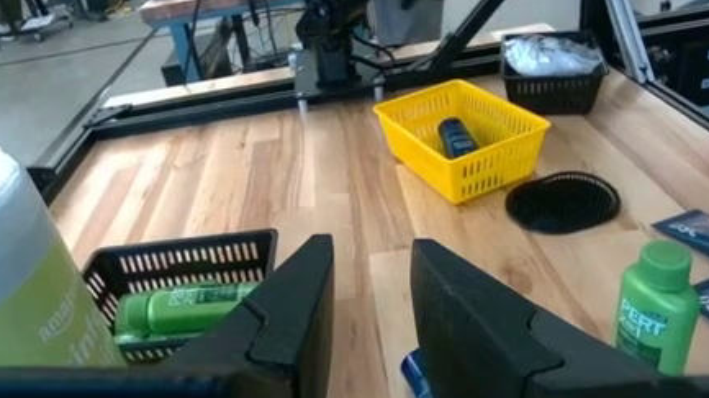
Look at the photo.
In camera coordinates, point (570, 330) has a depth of 7.0 centimeters.
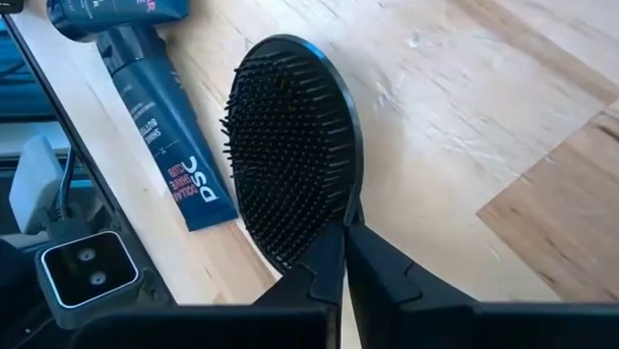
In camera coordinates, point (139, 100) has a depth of 16.3 centimeters.
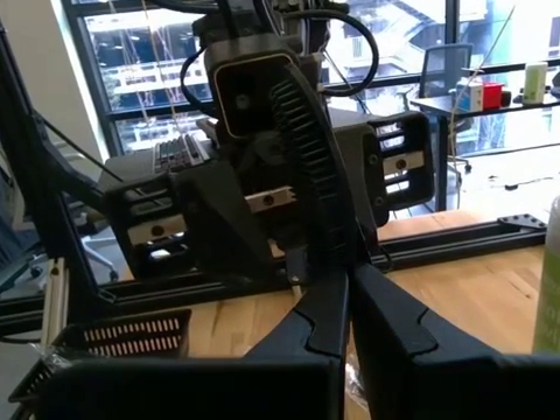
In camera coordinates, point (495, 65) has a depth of 323.7 centimeters.
